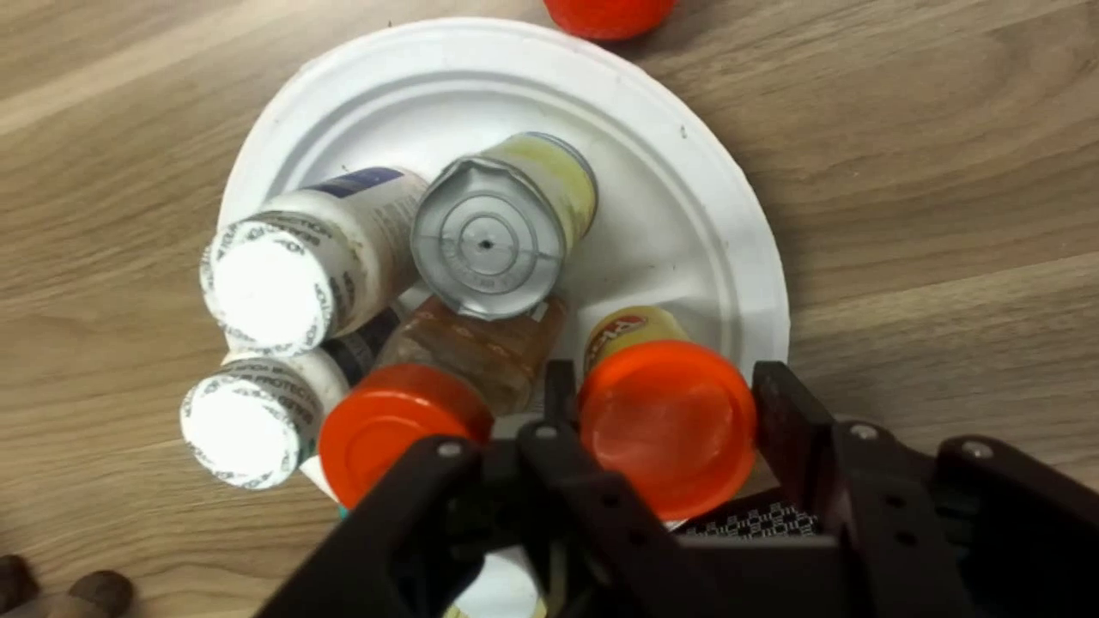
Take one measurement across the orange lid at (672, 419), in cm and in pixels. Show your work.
True span ≈ 4.8 cm
Opposite edges: (605, 359), (743, 483)
Span in the image = √((743 − 605)² + (483 − 359)²) = 186 px
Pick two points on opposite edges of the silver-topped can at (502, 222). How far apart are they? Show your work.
True span ≈ 4.2 cm
Opposite edges: (434, 181), (565, 260)
Span in the image = √((565 − 434)² + (260 − 181)²) = 153 px
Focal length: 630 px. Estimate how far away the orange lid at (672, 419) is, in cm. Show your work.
Distance from the camera = focal length × true span ÷ span in the image = 630 × 4.8 ÷ 186 = 16.3 cm
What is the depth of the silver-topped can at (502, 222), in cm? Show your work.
Distance from the camera = focal length × true span ÷ span in the image = 630 × 4.2 ÷ 153 = 17.3 cm
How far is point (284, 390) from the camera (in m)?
0.188
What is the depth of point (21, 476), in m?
0.341
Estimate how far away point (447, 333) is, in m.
0.174
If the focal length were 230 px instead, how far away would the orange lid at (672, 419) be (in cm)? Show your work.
Distance from the camera = focal length × true span ÷ span in the image = 230 × 4.8 ÷ 186 = 5.9 cm
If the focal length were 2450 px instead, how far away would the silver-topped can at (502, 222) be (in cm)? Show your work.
Distance from the camera = focal length × true span ÷ span in the image = 2450 × 4.2 ÷ 153 = 67.3 cm
